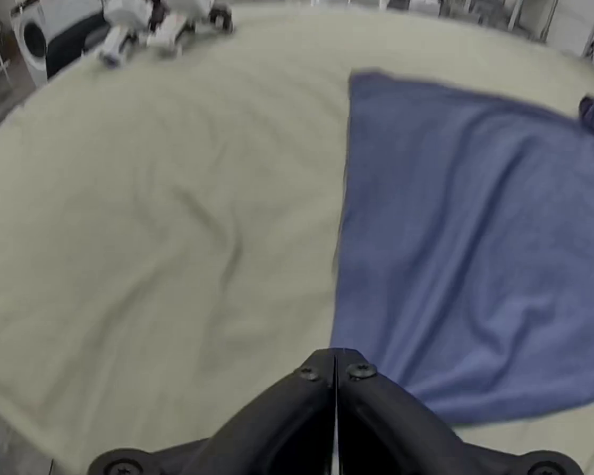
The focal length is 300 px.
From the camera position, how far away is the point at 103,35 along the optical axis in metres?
0.996

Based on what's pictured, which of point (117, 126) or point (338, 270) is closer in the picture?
point (338, 270)

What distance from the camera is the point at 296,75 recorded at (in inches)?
16.38

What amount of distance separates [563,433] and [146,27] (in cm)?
103.0

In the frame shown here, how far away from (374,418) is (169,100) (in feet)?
1.515

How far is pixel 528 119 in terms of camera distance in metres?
0.343

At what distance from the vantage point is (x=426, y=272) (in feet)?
0.696

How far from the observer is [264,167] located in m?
0.289

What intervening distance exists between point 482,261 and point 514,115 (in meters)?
0.299

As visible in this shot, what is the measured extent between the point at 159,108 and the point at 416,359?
1.425ft

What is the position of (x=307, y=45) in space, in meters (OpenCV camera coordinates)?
(0.010, -0.367, 0.503)

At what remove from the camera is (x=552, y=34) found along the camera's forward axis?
1832 mm

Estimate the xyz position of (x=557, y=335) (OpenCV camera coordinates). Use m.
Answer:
(0.201, 0.083, 0.169)

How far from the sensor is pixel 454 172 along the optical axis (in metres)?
0.275

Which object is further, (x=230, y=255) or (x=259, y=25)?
(x=259, y=25)

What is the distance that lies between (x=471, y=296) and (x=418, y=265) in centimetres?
4.8

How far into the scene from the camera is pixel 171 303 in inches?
8.24

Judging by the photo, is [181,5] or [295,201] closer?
[295,201]

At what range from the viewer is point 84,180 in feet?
0.990

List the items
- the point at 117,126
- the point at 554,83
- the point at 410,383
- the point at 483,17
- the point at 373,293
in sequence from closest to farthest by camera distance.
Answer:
the point at 410,383, the point at 373,293, the point at 117,126, the point at 554,83, the point at 483,17

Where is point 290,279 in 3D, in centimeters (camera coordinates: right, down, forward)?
(-0.5, 3.0, 21.7)

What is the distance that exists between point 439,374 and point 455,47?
2.217ft

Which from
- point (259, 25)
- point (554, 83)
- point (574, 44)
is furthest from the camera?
point (574, 44)
